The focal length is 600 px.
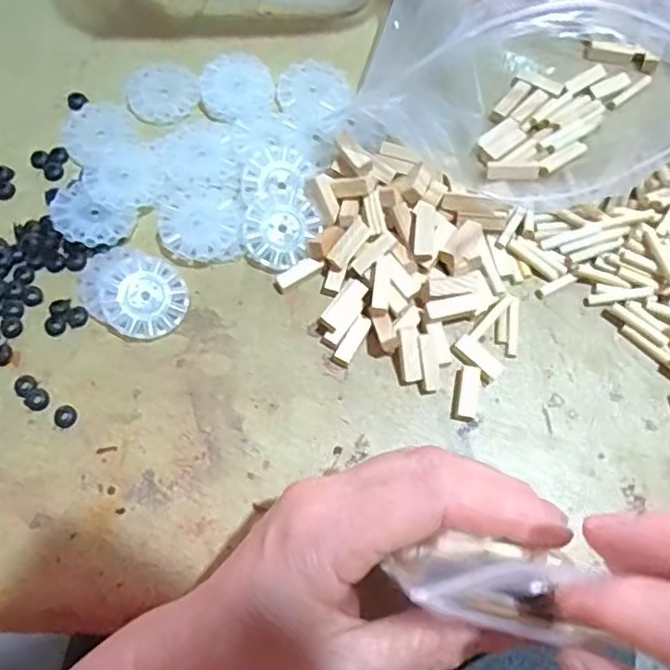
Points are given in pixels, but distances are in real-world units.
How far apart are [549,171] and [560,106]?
0.147 feet

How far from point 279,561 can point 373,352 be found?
12.7 cm

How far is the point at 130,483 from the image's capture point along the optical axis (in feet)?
0.873

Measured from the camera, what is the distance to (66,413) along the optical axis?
0.275 metres

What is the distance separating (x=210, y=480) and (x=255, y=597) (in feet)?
0.296

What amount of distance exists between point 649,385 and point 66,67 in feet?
1.180

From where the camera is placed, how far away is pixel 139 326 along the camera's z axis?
0.938ft

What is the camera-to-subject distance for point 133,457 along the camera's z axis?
0.889ft

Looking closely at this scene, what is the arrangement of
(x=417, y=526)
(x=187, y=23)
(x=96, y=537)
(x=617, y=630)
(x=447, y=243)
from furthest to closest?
(x=187, y=23) → (x=447, y=243) → (x=96, y=537) → (x=417, y=526) → (x=617, y=630)

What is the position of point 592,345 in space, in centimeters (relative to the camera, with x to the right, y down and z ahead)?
(12.8, 0.5, 29.8)

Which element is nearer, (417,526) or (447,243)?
(417,526)

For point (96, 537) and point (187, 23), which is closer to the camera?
point (96, 537)

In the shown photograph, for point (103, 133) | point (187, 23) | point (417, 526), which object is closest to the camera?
point (417, 526)

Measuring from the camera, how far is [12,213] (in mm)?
314

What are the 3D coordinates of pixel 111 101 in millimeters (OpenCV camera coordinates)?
(-126, -132, 339)

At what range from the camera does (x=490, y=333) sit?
296mm

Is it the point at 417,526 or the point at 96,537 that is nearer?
the point at 417,526

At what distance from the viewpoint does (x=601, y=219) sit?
30.7 cm

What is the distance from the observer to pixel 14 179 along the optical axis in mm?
322

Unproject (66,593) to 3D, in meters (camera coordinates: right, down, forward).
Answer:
(-0.111, 0.107, 0.249)

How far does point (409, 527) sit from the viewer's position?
183mm

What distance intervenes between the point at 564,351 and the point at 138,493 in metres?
0.211

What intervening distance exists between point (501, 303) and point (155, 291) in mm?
169
